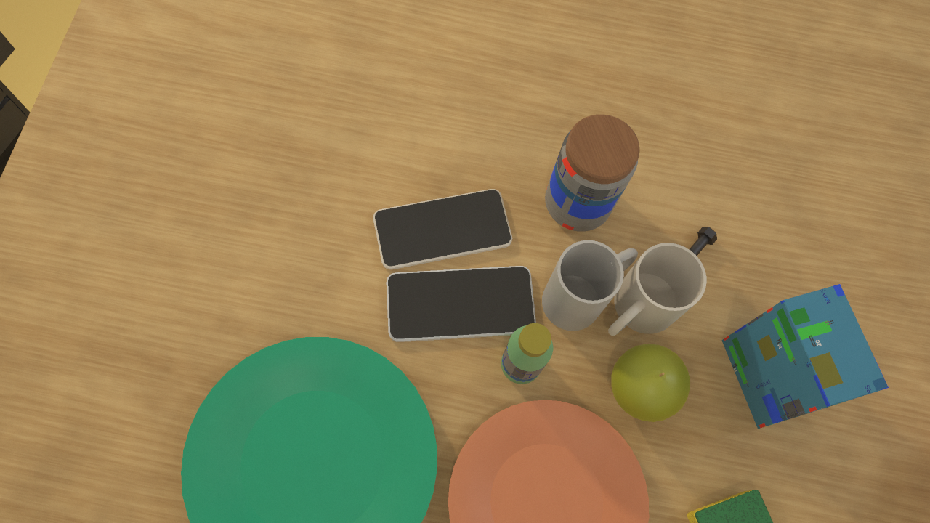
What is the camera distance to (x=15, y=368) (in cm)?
81.0

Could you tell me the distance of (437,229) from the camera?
87.7 centimetres

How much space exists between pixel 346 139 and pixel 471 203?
168 mm

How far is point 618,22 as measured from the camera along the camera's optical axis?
0.994 meters

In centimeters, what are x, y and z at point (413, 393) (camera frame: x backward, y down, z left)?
(-80.1, 13.6, 5.4)

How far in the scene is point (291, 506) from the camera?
2.541 feet

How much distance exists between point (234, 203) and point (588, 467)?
48.9 centimetres

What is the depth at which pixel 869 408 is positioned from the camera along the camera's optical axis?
33.13 inches

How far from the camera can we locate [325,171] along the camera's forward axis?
2.965ft

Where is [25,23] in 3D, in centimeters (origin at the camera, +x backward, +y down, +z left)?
(-204.4, -62.8, 115.9)

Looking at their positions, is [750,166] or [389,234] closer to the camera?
[389,234]

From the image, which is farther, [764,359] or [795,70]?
[795,70]

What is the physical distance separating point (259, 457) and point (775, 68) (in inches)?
30.48

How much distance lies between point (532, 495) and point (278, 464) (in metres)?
0.261

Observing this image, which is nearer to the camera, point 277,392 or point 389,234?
point 277,392

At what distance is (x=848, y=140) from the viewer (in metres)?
0.953

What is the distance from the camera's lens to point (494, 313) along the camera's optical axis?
84.8 centimetres

